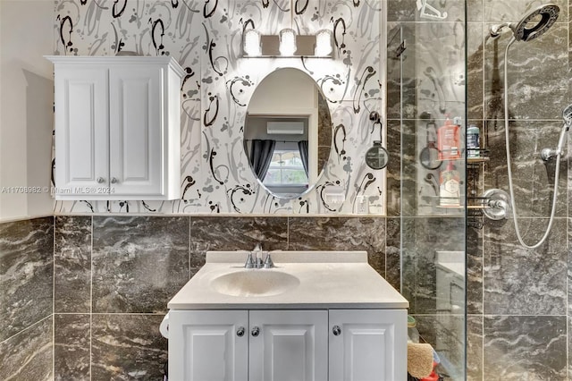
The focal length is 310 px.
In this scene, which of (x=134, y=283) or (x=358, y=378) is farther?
(x=134, y=283)

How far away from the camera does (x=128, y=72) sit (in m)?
1.60

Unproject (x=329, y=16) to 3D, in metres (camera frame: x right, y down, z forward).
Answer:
(0.26, -1.03, 1.86)

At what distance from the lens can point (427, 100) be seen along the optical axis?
1435 mm

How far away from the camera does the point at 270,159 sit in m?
1.84

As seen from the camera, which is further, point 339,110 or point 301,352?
point 339,110

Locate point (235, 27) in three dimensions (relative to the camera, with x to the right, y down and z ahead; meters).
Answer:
(-0.30, -0.96, 1.85)

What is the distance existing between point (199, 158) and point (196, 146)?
0.08 m

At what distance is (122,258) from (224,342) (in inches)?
37.5

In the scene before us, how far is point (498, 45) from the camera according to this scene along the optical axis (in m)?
1.70

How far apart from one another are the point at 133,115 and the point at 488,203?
6.40 ft

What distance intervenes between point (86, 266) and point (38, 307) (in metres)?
0.29

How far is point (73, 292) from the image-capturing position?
1.83m

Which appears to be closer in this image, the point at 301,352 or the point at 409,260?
the point at 301,352

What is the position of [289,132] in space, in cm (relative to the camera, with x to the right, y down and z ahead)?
(2, -34, 183)

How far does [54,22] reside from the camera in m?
1.84

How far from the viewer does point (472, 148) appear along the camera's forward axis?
5.39 ft

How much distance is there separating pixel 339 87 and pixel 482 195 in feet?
3.27

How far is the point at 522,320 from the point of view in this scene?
1.72m

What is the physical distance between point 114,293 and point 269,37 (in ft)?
5.71

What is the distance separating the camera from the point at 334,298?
4.22 ft
